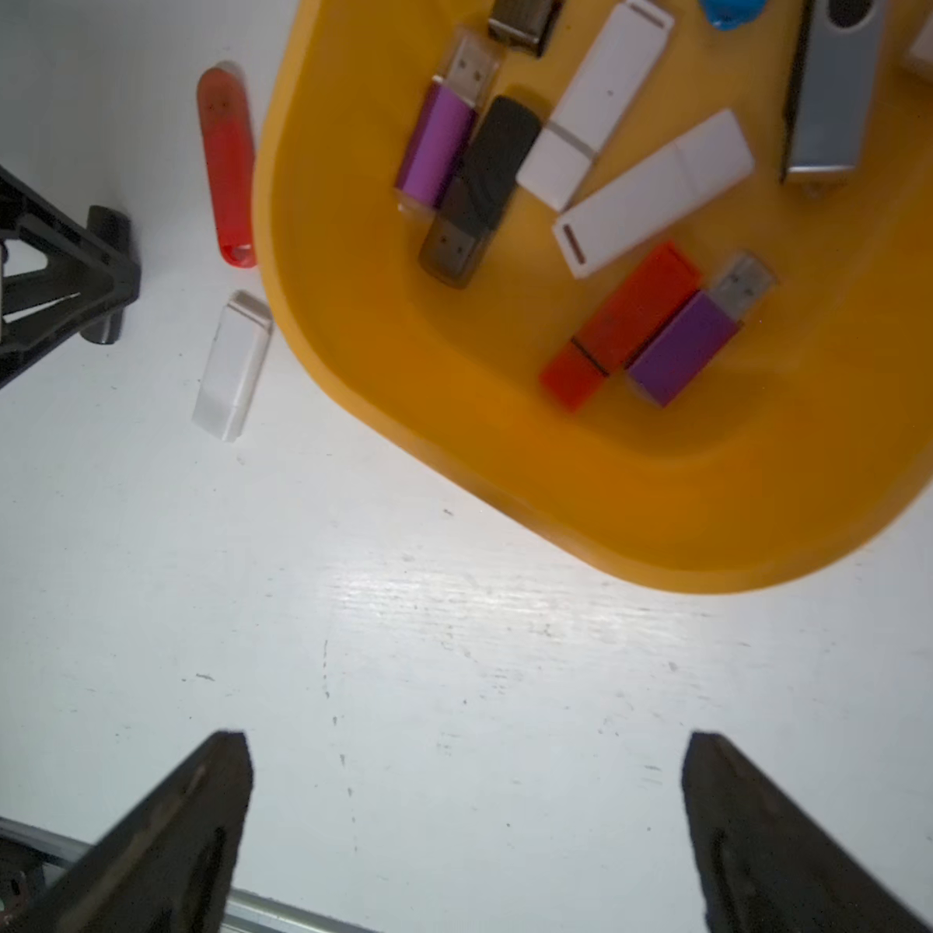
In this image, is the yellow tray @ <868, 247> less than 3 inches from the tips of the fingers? no
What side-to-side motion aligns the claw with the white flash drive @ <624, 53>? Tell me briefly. 1.9 inches to the right or so.
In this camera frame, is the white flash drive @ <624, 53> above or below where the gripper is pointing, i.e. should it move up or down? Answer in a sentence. Head up to aim at the white flash drive @ <624, 53>.
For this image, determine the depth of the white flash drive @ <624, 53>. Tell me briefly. Roughly 5.9 inches from the viewpoint.
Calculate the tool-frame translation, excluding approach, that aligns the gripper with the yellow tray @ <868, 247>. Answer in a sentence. To center the yellow tray @ <868, 247> on the tool axis, the gripper moves 4.7 inches to the right and 2.9 inches up.
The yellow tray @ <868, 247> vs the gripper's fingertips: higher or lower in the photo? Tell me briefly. In the photo, the yellow tray @ <868, 247> appears higher than the gripper's fingertips.
